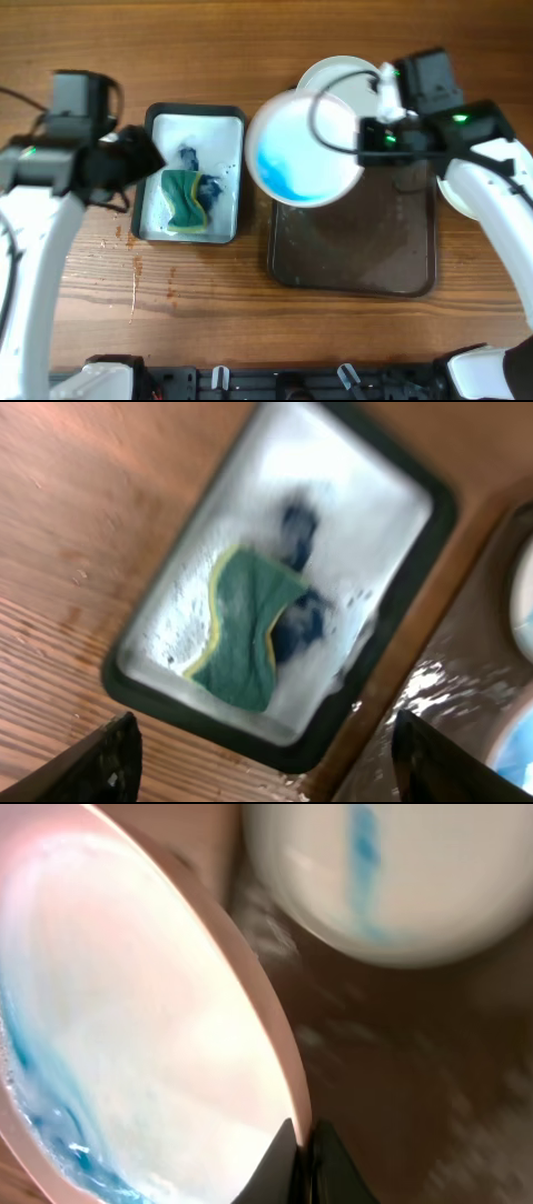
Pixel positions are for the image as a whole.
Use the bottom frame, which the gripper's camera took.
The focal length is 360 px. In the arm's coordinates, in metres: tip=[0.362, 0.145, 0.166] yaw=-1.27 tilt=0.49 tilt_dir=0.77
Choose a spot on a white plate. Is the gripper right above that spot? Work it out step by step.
White plate: at (122, 1027)
Going straight down, the gripper lands at: (364, 1051)
Gap right in the image: about -0.081 m
Gap up in the image: about 0.024 m
Image right, in the arm's axes = (cos(yaw), sin(yaw)) = (cos(-1.27), sin(-1.27)) = (0.296, -0.955)
Image up, in the arm's axes = (-sin(yaw), cos(yaw)) = (0.955, 0.296)
Move = gap right * image right + gap up * image up = -0.081 * (0.296, -0.955) + 0.024 * (0.955, 0.296) = (-0.001, 0.084) m
Goal = tip + move = (0.362, 0.145) + (-0.001, 0.084) = (0.361, 0.229) m
Distance to move = sqrt((-0.001)^2 + 0.084^2) = 0.084 m
Lined up (within 0.02 m)? 0.084 >= 0.02, so no
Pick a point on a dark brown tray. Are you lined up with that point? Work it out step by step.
Dark brown tray: at (476, 1050)
Going straight down, the gripper lands at: (364, 1051)
Gap right in the image: about 0.076 m
Gap up in the image: about 0.004 m
Image right, in the arm's axes = (cos(yaw), sin(yaw)) = (cos(-1.27), sin(-1.27)) = (0.296, -0.955)
Image up, in the arm's axes = (-sin(yaw), cos(yaw)) = (0.955, 0.296)
Move = gap right * image right + gap up * image up = 0.076 * (0.296, -0.955) + 0.004 * (0.955, 0.296) = (0.026, -0.071) m
Goal = tip + move = (0.362, 0.145) + (0.026, -0.071) = (0.388, 0.074) m
Distance to move = sqrt(0.026^2 + (-0.071)^2) = 0.076 m
Lined up (within 0.02 m)? 0.076 >= 0.02, so no
